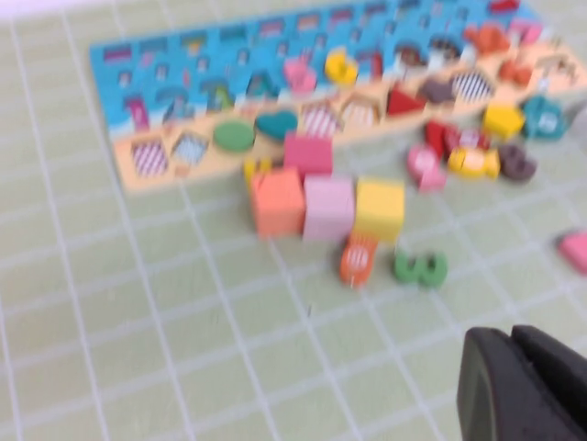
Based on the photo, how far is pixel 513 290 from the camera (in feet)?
1.339

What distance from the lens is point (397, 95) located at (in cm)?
51.1

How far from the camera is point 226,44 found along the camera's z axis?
0.557 metres

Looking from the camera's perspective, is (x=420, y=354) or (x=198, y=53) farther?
(x=198, y=53)

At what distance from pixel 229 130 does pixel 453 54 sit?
245 mm

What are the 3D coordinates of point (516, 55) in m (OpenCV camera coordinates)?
(0.220, -0.170, 0.561)

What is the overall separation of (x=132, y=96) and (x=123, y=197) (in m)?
0.113

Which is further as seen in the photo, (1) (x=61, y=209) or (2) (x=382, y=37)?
(2) (x=382, y=37)

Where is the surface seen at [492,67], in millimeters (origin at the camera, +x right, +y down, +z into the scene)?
(192, -154, 548)

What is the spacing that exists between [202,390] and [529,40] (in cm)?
46.9

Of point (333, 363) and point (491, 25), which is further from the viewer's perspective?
point (491, 25)

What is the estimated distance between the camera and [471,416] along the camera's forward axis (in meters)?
0.107

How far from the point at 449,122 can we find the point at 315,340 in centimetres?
24.4

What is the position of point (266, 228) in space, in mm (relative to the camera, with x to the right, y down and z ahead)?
(-22, 2, 423)

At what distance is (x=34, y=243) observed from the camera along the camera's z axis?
1.396 ft

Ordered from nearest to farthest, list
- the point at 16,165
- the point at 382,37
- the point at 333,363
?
1. the point at 333,363
2. the point at 16,165
3. the point at 382,37

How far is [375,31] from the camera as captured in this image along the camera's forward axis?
1.889 ft

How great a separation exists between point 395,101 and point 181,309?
26.7 centimetres

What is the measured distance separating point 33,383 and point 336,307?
20.7 centimetres

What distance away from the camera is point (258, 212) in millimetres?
408

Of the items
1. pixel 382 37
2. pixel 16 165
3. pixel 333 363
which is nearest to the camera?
pixel 333 363

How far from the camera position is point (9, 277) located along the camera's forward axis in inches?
16.09

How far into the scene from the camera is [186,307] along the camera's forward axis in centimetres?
39.9
